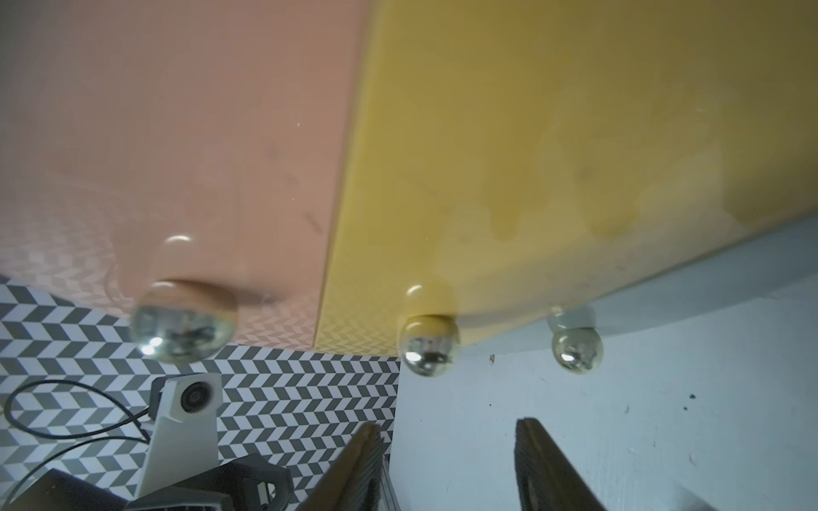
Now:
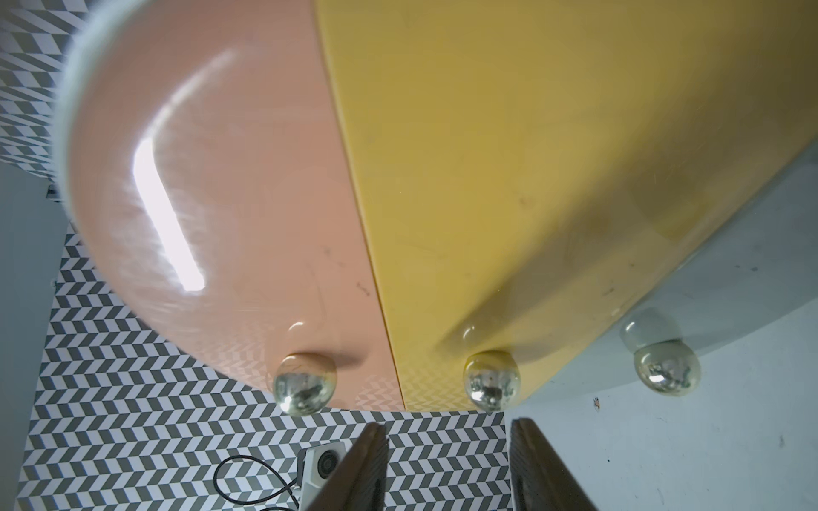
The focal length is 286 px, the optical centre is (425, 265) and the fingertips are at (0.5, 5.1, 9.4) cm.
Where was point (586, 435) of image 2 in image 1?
[477, 383]
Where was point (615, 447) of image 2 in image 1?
[499, 396]
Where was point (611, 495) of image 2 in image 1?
[485, 431]
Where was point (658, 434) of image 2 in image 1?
[539, 391]
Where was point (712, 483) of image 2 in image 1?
[569, 433]
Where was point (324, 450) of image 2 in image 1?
[191, 381]
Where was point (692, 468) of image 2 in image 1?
[558, 420]
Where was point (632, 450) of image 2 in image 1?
[513, 400]
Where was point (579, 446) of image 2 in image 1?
[467, 390]
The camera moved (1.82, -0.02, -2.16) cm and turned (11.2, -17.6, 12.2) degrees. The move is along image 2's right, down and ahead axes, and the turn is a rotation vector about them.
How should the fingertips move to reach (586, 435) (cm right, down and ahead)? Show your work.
Same point in image 1: (477, 383)
Lens distortion: small, but non-square pixels can throw off triangulation
Depth ≈ 26.2 cm
Right of the camera ≈ 14.6 cm
Down from the camera ≈ 14.5 cm
Offset = (right, down, depth) - fingertips = (14.6, 14.5, 26.2) - (0.5, 5.1, 9.4) = (14.1, 9.4, 16.8) cm
Would the fingertips close on that exact spot? no
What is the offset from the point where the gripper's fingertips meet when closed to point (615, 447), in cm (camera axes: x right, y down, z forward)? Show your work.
Same point in image 1: (499, 396)
Lens distortion: small, but non-square pixels can throw off triangulation
Depth ≈ 22.6 cm
Right of the camera ≈ 15.0 cm
Down from the camera ≈ 13.4 cm
Offset = (right, down, depth) - fingertips = (15.0, 13.4, 22.6) - (0.5, 5.1, 9.4) = (14.5, 8.3, 13.2) cm
Would the fingertips close on that exact spot? no
